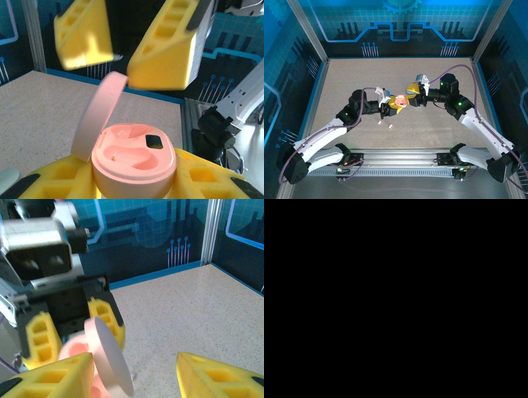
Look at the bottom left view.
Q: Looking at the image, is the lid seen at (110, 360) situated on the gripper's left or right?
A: left
